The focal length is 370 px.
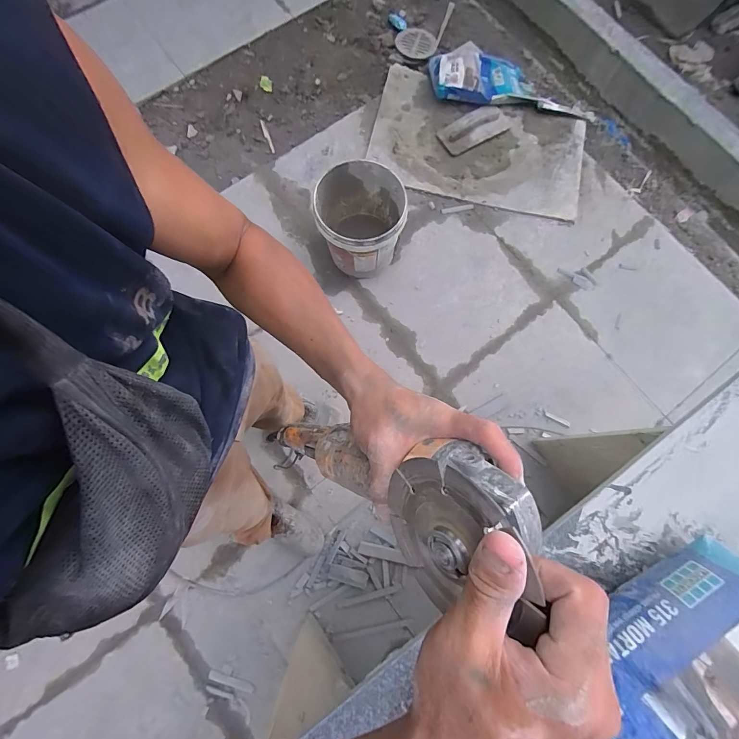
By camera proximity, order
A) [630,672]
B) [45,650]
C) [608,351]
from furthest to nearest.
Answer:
[608,351]
[45,650]
[630,672]

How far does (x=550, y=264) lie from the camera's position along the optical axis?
1.473 metres

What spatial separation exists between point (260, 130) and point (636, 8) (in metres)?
1.938

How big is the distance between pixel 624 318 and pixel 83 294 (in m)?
1.678

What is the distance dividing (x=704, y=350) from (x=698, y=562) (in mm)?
1253

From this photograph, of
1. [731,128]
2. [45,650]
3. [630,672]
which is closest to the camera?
[630,672]

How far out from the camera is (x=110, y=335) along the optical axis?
255 millimetres

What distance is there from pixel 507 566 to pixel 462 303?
138.2 centimetres

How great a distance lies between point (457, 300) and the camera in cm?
146.2

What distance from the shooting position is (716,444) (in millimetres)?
582

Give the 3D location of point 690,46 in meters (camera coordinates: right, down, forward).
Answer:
(1.525, -1.534, 1.765)

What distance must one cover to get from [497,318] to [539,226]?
0.424 m

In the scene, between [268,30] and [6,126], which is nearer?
[6,126]

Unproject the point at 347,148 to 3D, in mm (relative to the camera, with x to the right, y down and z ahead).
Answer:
(-95, -958, 1610)

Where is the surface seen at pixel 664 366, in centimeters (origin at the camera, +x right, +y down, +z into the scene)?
(108.7, -1.0, 136.9)

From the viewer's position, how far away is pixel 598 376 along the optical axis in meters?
1.344

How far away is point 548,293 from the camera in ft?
4.806

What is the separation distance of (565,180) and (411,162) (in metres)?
0.639

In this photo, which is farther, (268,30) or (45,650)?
(268,30)

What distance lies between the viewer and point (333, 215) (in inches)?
57.21

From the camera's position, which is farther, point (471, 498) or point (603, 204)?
point (603, 204)

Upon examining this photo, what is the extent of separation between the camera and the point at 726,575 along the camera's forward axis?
448 mm

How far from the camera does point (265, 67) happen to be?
5.657 ft
